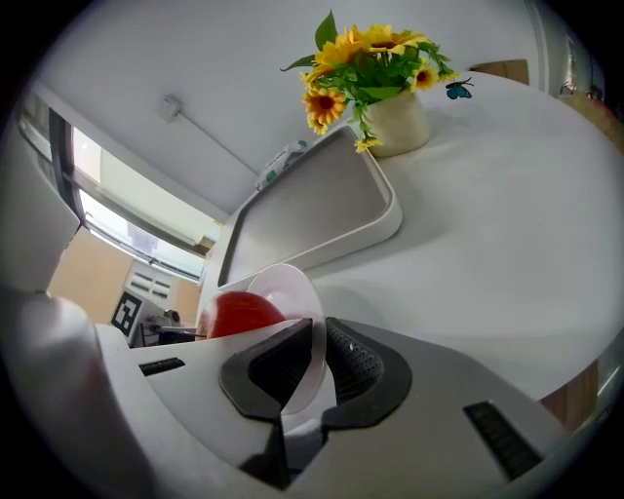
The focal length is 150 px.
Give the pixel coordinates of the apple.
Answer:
[236,315]

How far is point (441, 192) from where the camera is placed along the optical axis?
0.121m

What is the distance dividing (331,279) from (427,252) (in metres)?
0.101

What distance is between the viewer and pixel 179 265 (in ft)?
5.042

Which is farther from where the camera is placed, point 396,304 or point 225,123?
point 225,123

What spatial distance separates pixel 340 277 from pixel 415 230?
91mm

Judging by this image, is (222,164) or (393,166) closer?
(393,166)

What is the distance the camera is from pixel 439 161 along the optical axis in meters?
0.131

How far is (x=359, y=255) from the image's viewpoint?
0.508ft

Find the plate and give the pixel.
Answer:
[290, 293]

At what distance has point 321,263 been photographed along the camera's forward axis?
175 mm

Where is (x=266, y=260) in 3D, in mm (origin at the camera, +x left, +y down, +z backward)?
(84, 22, -242)

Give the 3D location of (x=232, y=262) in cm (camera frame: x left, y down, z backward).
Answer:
(20.7, 3.7, -33.4)

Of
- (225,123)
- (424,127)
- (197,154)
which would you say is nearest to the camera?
(424,127)

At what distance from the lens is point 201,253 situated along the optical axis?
133.5 cm

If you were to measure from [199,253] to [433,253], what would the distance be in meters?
1.809

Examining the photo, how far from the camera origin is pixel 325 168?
0.805 feet

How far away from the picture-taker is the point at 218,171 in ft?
1.743

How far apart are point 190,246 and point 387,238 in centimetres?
177.6
